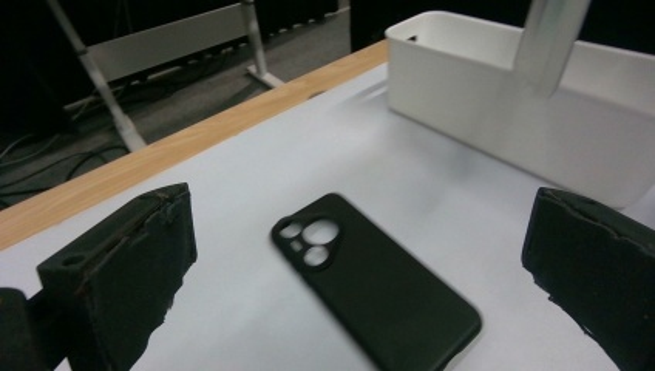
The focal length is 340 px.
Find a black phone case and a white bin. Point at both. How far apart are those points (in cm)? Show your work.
Black phone case: pixel (408, 319), depth ≈ 22.2 cm
White bin: pixel (573, 135), depth ≈ 27.1 cm
Gap in the image plane ≈ 19.6 cm
Depth gap = 27.1 - 22.2 = 4.9 cm
Total distance = √(gap in the image plane² + depth gap²) = √(19.6² + 4.9²) = 20.2 cm
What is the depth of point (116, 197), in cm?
34.2
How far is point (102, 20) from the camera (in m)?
1.477
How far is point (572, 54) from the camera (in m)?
0.322
